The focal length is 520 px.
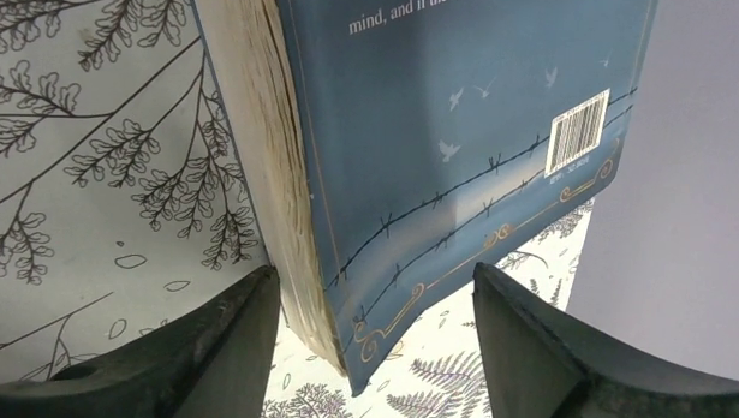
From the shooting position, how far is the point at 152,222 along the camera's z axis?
0.125m

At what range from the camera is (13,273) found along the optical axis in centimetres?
11.2

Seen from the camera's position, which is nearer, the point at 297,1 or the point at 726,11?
the point at 297,1

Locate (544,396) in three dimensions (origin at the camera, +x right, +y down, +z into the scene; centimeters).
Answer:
(2.8, 3.0, 8.3)

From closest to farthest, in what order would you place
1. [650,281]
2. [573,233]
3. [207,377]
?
[207,377], [573,233], [650,281]

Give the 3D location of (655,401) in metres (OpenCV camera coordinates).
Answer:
(0.028, 0.019, 0.049)

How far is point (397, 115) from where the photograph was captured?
119mm

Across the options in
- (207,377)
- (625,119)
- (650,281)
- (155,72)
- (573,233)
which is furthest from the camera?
(650,281)

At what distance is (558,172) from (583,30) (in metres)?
0.050

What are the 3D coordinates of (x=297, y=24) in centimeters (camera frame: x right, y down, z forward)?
(-1.3, -3.3, 9.3)

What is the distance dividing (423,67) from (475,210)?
0.186ft

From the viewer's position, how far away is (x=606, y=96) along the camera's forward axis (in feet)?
0.571

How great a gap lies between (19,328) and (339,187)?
0.080 metres

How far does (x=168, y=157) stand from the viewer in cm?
11.9

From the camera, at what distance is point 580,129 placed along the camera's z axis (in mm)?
175

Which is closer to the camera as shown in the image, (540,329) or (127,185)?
(540,329)

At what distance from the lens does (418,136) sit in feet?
0.416

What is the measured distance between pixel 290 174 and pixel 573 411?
0.070 m

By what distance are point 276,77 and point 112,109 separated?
1.46 inches

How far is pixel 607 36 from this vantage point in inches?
6.18

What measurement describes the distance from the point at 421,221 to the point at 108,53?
85 mm

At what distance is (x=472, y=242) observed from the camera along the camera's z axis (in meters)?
0.167

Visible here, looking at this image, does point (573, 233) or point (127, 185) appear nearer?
point (127, 185)
